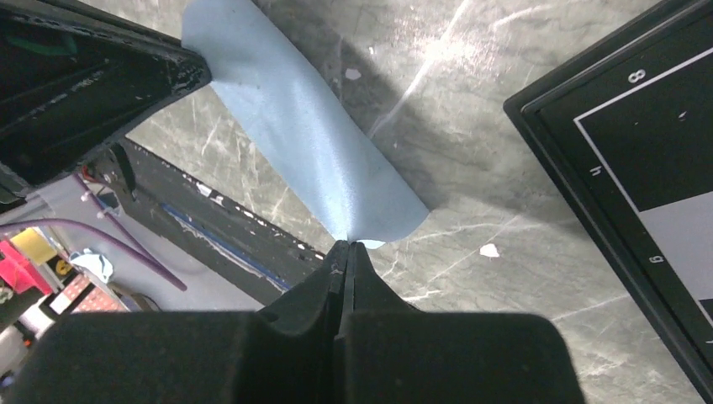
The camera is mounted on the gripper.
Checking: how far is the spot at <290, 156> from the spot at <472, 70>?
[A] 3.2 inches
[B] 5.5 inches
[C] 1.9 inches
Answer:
[A]
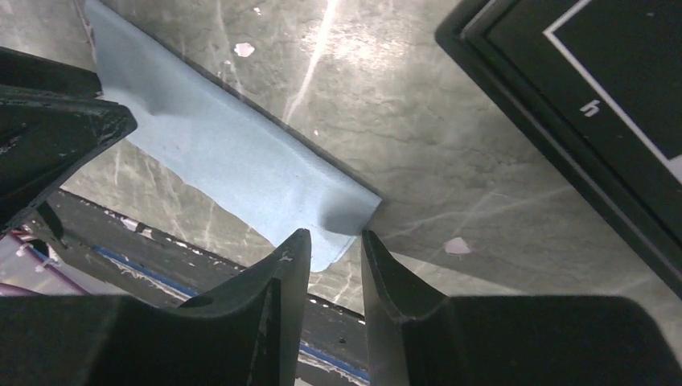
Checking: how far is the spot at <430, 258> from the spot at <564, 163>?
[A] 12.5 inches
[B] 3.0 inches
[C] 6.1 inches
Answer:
[B]
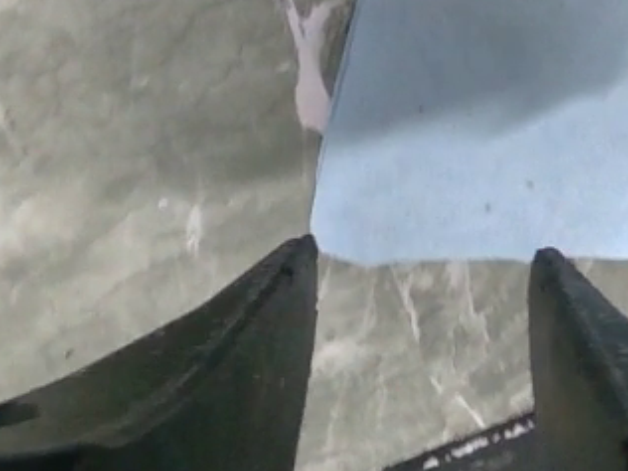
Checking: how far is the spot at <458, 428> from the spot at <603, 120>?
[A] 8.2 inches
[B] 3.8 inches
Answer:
[B]
